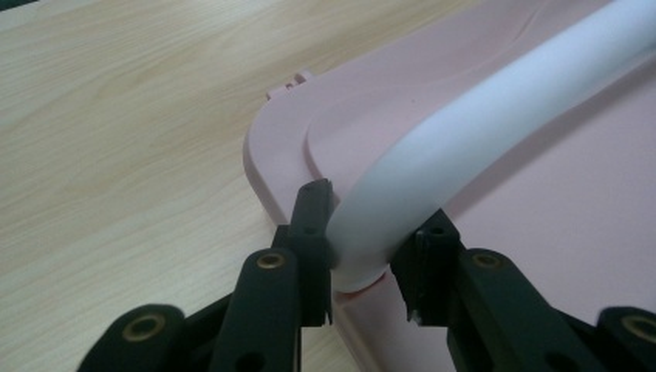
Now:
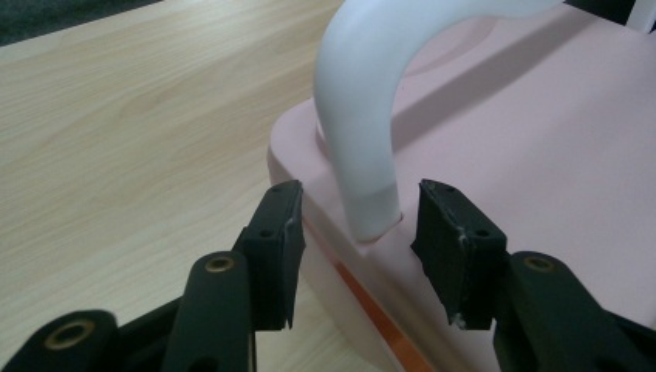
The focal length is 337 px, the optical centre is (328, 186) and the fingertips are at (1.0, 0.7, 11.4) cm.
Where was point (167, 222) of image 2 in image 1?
[144, 214]
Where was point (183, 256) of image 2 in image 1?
[159, 252]
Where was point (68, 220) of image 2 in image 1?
[38, 210]
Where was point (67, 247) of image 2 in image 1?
[35, 239]
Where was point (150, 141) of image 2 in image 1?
[129, 125]
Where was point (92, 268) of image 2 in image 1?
[61, 263]
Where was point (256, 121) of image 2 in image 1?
[245, 104]
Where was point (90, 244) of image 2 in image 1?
[60, 236]
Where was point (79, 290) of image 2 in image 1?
[47, 286]
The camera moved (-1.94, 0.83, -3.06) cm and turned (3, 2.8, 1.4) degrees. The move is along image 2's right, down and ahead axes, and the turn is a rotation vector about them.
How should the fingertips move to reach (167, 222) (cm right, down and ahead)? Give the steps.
Same point in image 1: (144, 214)
Lens distortion: small
Corrected for the turn = (144, 214) rotated by (-3, -2.8, -1.4) degrees = (122, 238)
Shift in x = 122 - 167 = -45 px
Pixels from centre = 122 - 328 = -206 px
Depth = (focal length × move right - pixels from centre × move ahead) / shift = (337 × (-1.94) - (-206) × (-3.06)) / (-45) = (-653.78 - 630.36) / (-45) = -1284.14 / (-45) = 28.5 cm
Right of the camera = (x - centre x) × depth / focal length = (167 - 328) × 28.5 / 337 = -13.6 cm
Down from the camera = (y - centre y) × depth / focal length = (222 - 186) × 28.5 / 337 = 3.0 cm
From the fingertips = (right, down, depth) - fingertips = (-13.6, 3.0, 28.5) - (1.0, 0.7, 11.4) = (-14.6, 2.3, 17.1) cm
If I closed now, would that point be between the fingertips? no
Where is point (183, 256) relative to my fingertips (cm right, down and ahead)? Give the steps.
Same point in image 1: (159, 252)
Lens distortion: small
Corrected for the turn = (159, 252) rotated by (-3, -2.8, -1.4) degrees = (138, 277)
Shift in x = 138 - 183 = -45 px
Pixels from centre = 138 - 328 = -190 px
Depth = (focal length × move right - pixels from centre × move ahead) / shift = (337 × (-1.94) - (-190) × (-3.06)) / (-45) = (-653.78 - 581.4) / (-45) = -1235.18 / (-45) = 27.4 cm
Right of the camera = (x - centre x) × depth / focal length = (183 - 328) × 27.4 / 337 = -11.8 cm
Down from the camera = (y - centre y) × depth / focal length = (256 - 186) × 27.4 / 337 = 5.7 cm
From the fingertips = (right, down, depth) - fingertips = (-11.8, 5.7, 27.4) - (1.0, 0.7, 11.4) = (-12.8, 5.0, 16.0) cm
If I closed now, would that point be between the fingertips? no
